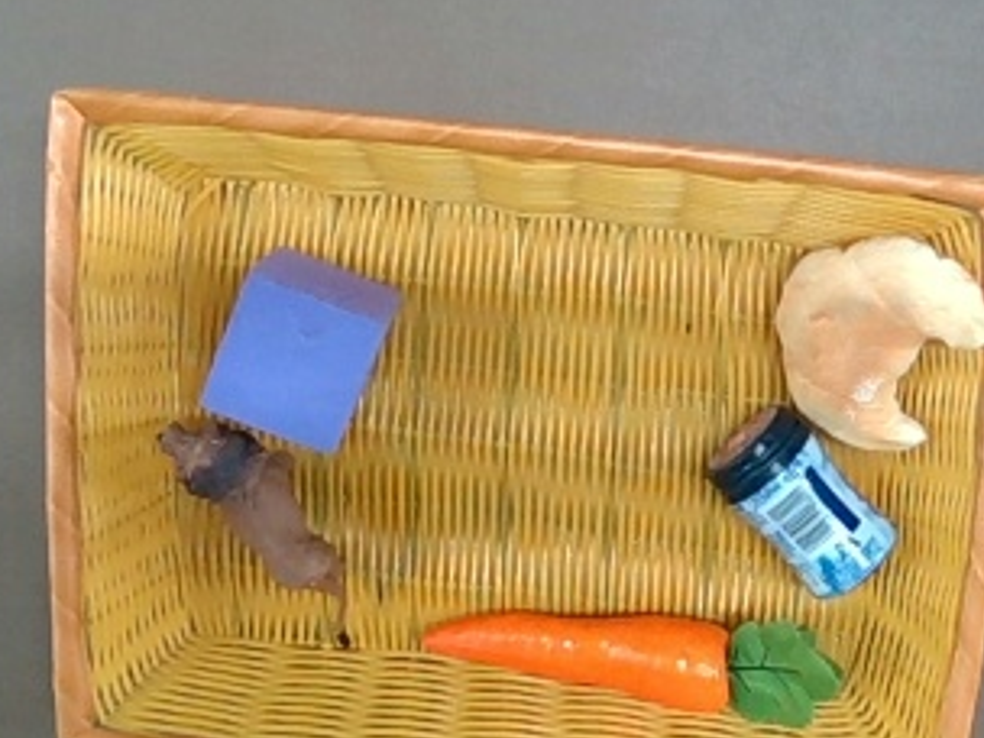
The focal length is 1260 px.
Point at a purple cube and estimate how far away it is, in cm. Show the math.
Position in the image: (305, 335)
Endpoints: (267, 431), (332, 265)
Size in pixels = √((332 - 267)² + (431 - 265)²) = 178 px
Actual size ≈ 7.7 cm
Distance from the camera = focal length · actual size / size in pixels = 1260 · 7.7 / 178 = 54.5 cm
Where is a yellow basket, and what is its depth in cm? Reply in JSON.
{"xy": [584, 338], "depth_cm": 57.2}
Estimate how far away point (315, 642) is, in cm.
58.8
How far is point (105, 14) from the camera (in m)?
0.56
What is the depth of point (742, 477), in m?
0.54
